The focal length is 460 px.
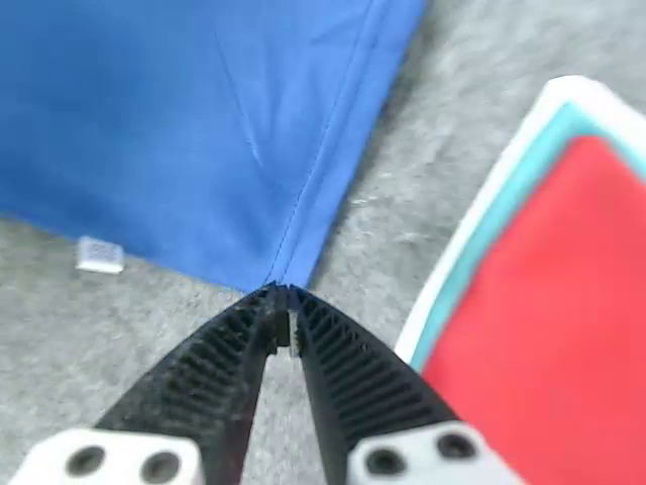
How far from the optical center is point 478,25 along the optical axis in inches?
7.17

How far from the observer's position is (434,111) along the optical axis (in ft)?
0.614

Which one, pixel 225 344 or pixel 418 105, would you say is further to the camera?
pixel 418 105

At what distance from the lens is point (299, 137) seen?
0.182 m

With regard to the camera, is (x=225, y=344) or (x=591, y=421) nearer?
(x=225, y=344)

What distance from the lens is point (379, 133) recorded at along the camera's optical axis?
0.187 m

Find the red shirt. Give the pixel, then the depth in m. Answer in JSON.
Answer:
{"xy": [545, 304], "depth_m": 0.168}

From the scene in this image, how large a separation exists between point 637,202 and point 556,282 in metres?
0.040

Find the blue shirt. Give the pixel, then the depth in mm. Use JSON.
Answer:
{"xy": [183, 132], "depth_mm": 180}

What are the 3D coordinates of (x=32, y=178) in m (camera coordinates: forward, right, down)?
(0.181, -0.112, -0.023)

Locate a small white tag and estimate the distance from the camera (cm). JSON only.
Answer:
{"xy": [99, 256], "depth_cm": 19.1}

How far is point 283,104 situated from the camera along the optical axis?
18.0cm

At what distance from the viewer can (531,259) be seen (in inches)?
6.46

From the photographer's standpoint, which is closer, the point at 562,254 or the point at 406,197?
the point at 562,254

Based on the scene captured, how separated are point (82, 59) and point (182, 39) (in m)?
0.038

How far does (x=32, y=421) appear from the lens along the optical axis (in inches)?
8.04

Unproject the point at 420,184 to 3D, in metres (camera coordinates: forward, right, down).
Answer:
(0.192, 0.043, -0.022)

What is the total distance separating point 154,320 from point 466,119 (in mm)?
156

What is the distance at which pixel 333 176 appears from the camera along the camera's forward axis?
0.186 metres

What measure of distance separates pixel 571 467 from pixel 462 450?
0.140 meters
